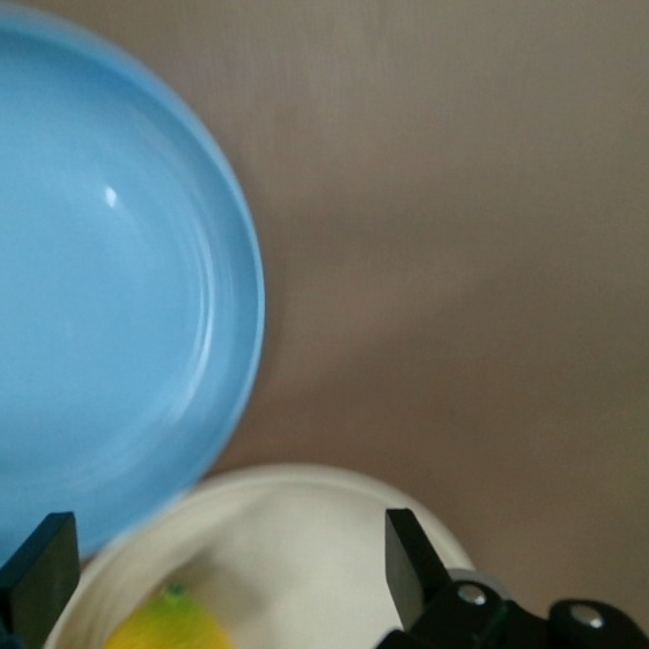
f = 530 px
Which way is the lemon @ (164, 623) from the fingertips, left or right, and how far? Left by 2.9 cm.
Euclidean distance, fingertips → the beige plate @ (334, 540)? 9.0 cm.
Looking at this wrist-camera photo, should the end effector go up or down to be pointed right at the lemon @ (164, 623)? Down.
How far does the arm still need to advance before the fingertips are even with the lemon @ (164, 623)? 3.1 cm.
